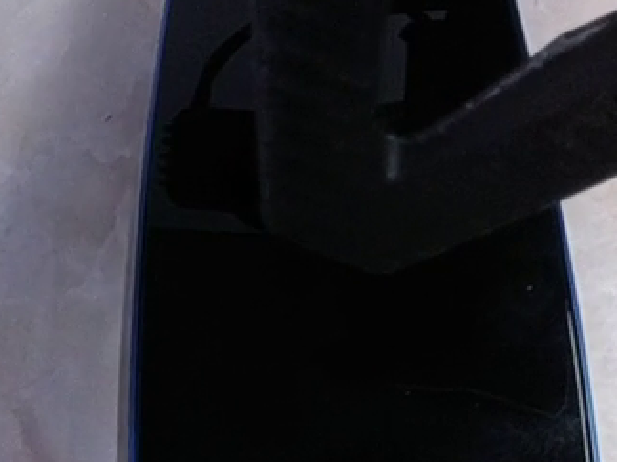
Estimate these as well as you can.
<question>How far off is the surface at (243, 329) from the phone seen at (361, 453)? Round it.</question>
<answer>~1 in</answer>
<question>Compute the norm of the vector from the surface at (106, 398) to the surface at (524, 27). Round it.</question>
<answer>~4 in</answer>
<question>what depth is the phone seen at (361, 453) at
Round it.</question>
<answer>~4 in</answer>
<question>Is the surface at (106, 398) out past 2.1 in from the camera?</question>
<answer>yes</answer>
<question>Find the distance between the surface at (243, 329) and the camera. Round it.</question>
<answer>~4 in</answer>
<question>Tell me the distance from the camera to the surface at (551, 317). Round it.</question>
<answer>~4 in</answer>
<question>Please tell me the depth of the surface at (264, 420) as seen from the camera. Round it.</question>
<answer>~4 in</answer>
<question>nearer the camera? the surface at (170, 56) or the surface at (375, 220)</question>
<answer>the surface at (375, 220)</answer>
